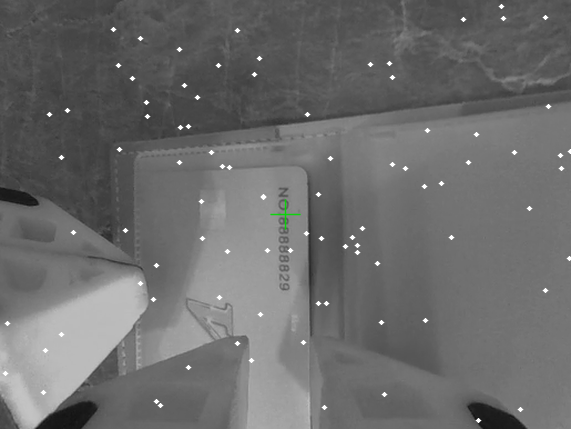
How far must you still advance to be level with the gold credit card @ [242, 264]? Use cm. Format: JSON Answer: {"value_cm": 2.4}
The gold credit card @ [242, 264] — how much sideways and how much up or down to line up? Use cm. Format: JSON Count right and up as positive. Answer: {"right_cm": -1.0, "up_cm": 0.7}
